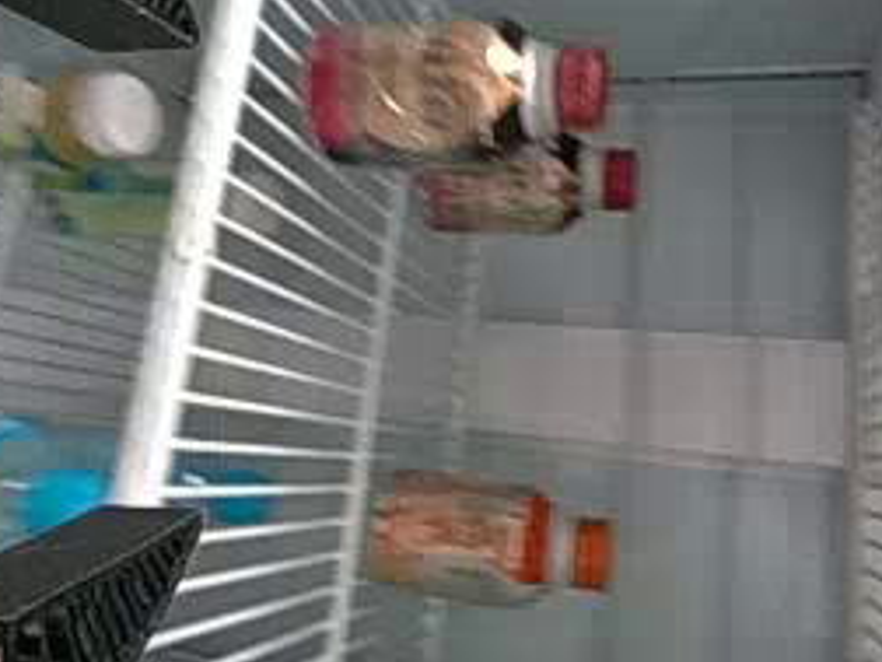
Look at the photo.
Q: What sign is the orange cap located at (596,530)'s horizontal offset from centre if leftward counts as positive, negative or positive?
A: negative
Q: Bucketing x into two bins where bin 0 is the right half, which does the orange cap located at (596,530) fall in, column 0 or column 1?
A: column 0
